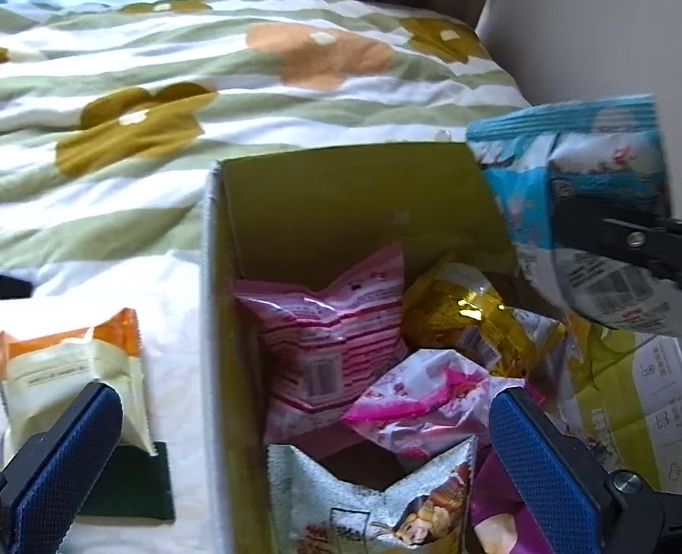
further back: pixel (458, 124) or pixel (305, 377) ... pixel (458, 124)
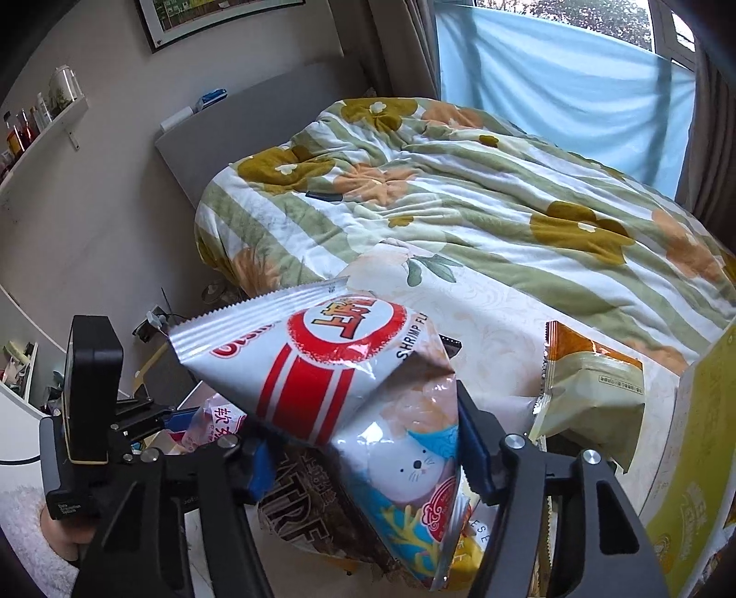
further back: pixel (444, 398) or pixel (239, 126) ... pixel (239, 126)
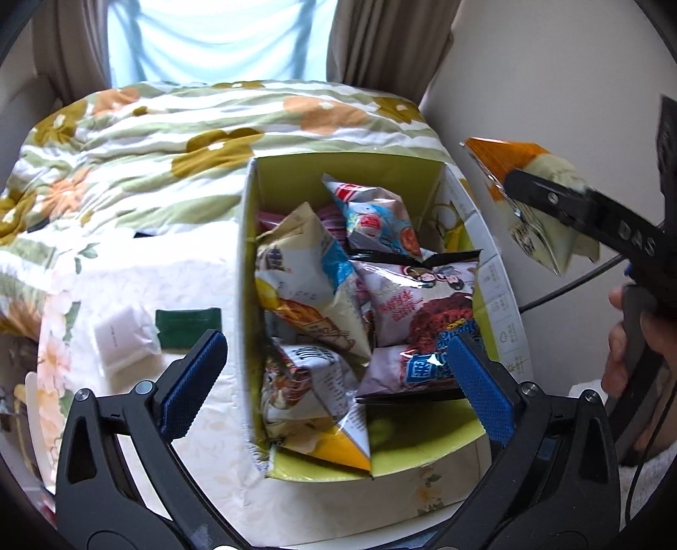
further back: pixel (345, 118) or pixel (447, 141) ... pixel (447, 141)
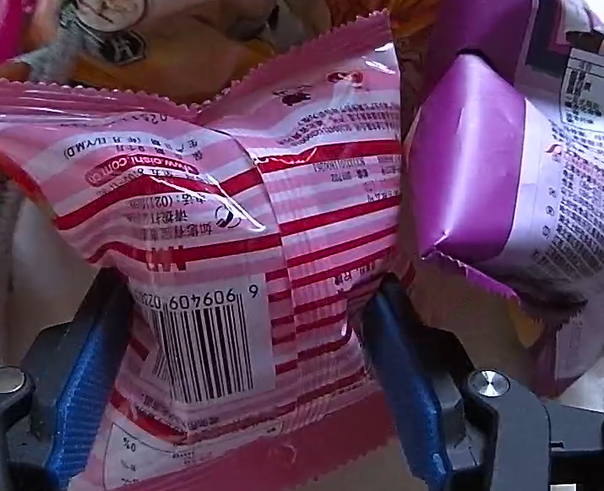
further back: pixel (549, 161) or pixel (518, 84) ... pixel (518, 84)
